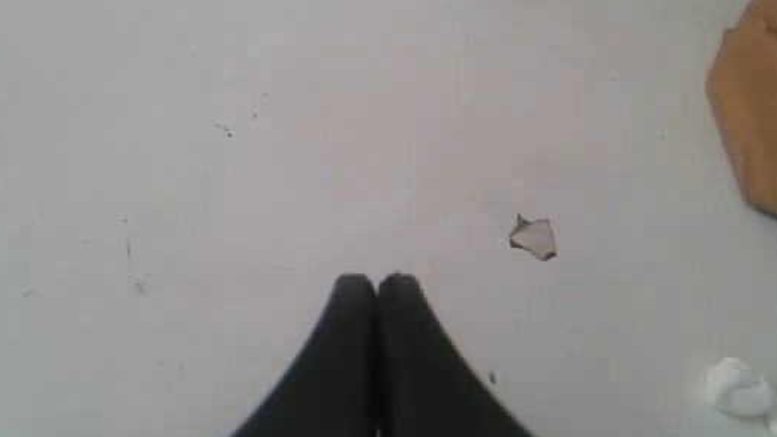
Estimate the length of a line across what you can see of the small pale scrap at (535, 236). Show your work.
Physical size ≈ 1.8 cm
Edge pixels: (514, 227), (554, 244)
Size in the image = sqrt((554 - 514)^2 + (244 - 227)^2) = 43 px
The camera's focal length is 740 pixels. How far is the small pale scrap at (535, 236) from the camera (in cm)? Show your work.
Depth = focal length * physical size / size in the image = 740 * 1.8 / 43 = 31.0 cm
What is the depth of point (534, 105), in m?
0.373
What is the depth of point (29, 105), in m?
0.300
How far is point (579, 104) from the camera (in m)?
0.382
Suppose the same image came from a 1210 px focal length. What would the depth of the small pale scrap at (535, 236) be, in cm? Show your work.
Depth = focal length * physical size / size in the image = 1210 * 1.8 / 43 = 50.7 cm
